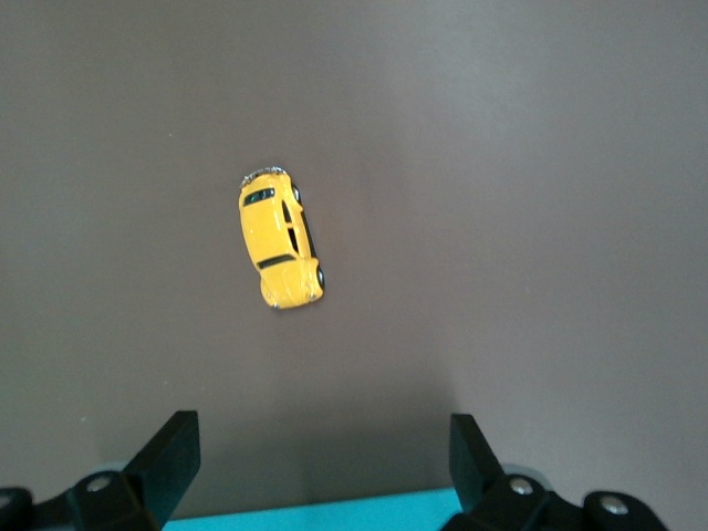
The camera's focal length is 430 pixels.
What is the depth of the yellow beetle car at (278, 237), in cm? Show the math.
True size ≈ 4.8 cm
Edges: (246, 247), (308, 229)
Apparent size = √((308 - 246)² + (247 - 229)²) = 65 px
Depth = focal length · true size / apparent size = 430 · 4.8 / 65 = 31.8 cm
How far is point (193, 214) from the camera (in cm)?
36.0
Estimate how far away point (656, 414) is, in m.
0.306
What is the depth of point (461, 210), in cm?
32.1
